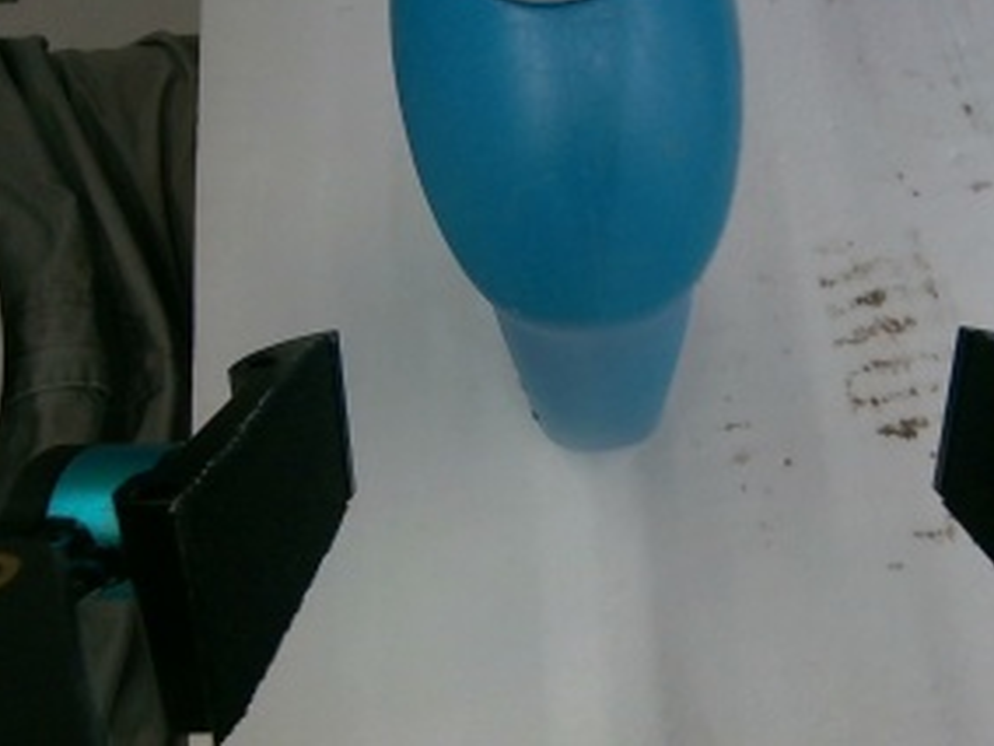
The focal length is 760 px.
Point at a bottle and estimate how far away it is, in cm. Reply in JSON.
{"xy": [561, 1], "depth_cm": 9.5}
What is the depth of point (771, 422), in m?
0.252
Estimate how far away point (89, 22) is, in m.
1.128
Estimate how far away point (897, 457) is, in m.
0.246
